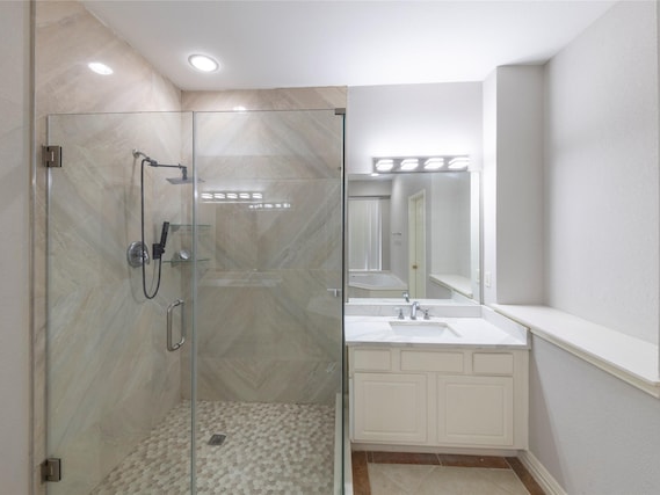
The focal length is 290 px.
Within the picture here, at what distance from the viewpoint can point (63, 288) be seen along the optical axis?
4.52 feet

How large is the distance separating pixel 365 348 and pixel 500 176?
147 cm

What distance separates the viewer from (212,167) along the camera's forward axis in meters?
1.69

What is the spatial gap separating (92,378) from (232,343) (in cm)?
72

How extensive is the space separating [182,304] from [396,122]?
1967 millimetres

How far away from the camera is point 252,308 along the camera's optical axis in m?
1.73

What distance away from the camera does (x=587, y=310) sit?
5.34 feet

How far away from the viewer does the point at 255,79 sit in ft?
6.85

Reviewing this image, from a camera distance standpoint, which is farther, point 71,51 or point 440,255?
point 440,255

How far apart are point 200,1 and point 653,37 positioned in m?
2.10

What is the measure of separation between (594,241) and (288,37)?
2062mm

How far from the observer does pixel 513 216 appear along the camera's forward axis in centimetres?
197

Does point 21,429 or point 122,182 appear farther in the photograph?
point 122,182

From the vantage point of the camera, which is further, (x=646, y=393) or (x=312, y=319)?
(x=312, y=319)

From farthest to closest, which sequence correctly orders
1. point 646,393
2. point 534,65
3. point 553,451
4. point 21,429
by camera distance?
point 534,65
point 553,451
point 21,429
point 646,393

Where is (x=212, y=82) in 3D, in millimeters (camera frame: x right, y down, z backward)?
(-878, -1231, -2132)

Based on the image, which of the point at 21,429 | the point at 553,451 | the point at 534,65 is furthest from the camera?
the point at 534,65

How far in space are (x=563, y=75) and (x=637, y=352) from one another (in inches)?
63.8

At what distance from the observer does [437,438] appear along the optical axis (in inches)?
67.0

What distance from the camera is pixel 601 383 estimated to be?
122 cm

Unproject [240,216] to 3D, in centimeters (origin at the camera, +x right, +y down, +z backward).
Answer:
(-53, -18, -168)

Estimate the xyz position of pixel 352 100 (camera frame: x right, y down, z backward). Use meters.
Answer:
(0.17, -1.13, -2.20)

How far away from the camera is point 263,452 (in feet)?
5.28
